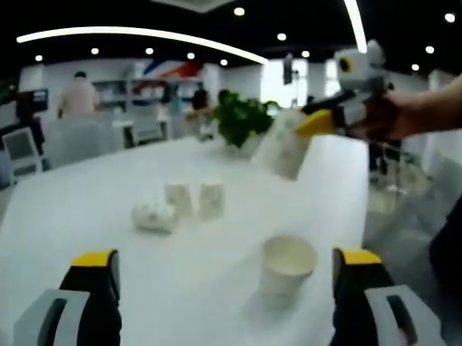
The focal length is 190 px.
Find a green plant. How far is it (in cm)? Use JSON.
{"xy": [242, 118], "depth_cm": 77.4}
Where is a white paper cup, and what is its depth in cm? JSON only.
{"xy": [288, 256], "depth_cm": 20.3}
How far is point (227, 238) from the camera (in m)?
0.374
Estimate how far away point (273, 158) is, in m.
0.235
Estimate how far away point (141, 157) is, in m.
0.937
